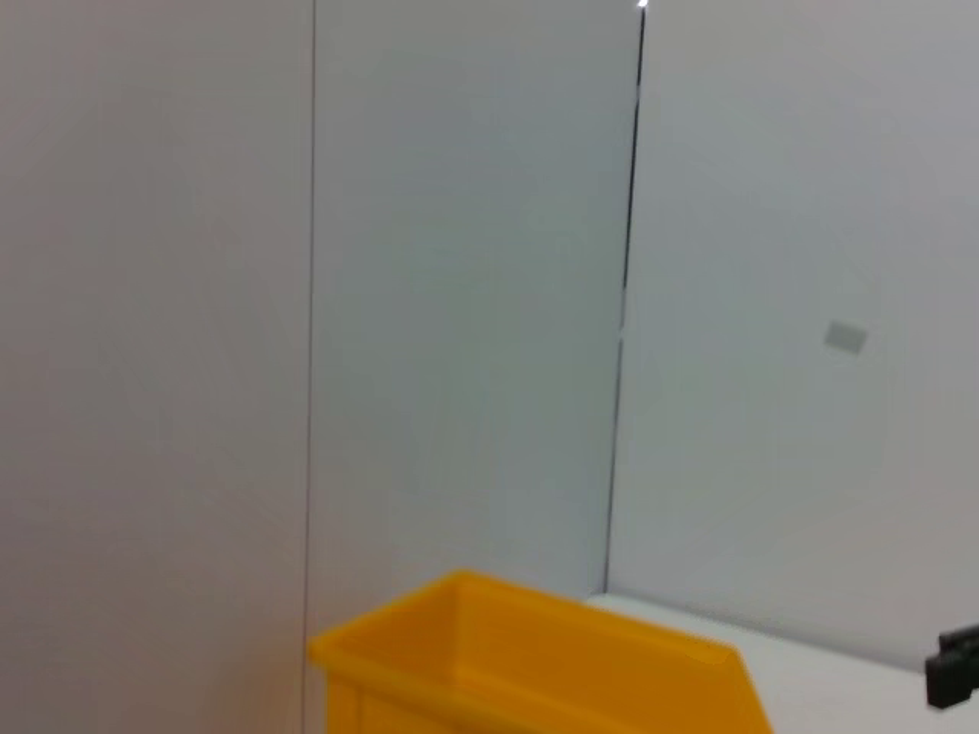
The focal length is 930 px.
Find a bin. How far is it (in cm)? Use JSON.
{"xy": [478, 653], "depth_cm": 58.7}
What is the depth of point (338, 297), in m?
0.57
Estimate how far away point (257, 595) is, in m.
0.54
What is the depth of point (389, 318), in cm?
60.7
